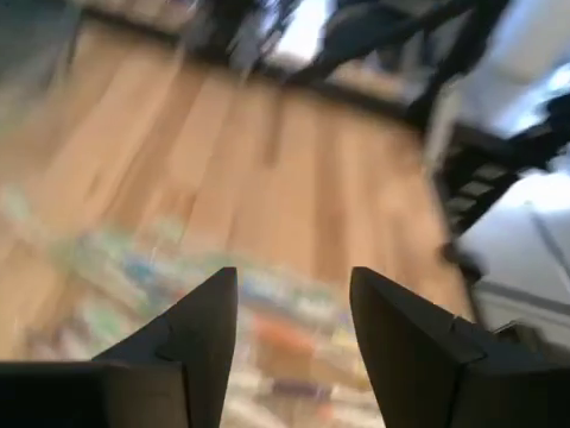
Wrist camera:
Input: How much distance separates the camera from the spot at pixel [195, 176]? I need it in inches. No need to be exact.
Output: The spot at pixel [195, 176] sits about 17in away.
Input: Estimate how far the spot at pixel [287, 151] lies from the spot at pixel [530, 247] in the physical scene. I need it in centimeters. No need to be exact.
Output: Approximately 200cm.
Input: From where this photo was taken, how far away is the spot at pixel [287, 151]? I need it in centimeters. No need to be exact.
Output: The spot at pixel [287, 151] sits about 54cm away.
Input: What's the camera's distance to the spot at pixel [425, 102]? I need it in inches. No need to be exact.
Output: Roughly 26in.
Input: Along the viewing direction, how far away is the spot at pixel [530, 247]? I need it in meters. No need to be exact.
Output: That's 2.06m.
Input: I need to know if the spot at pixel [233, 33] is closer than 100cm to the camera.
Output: yes
